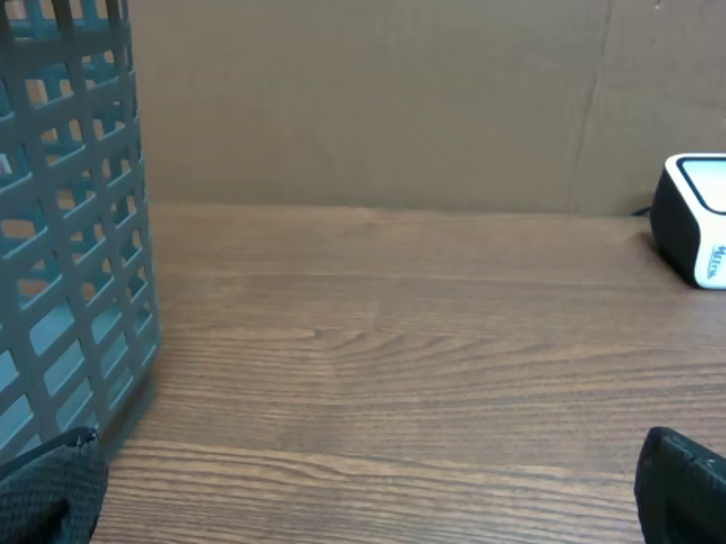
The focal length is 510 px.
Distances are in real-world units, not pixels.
Euclidean distance the spot at (673, 114) to the spot at (362, 354): 43.7 cm
line length the spot at (227, 57) to the spot at (676, 377): 53.3 cm
greater camera distance (the spot at (673, 114), the spot at (43, 505)): the spot at (673, 114)
the spot at (362, 354) distance from viewpoint: 38.3 cm
distance camera to the spot at (676, 377): 35.6 cm
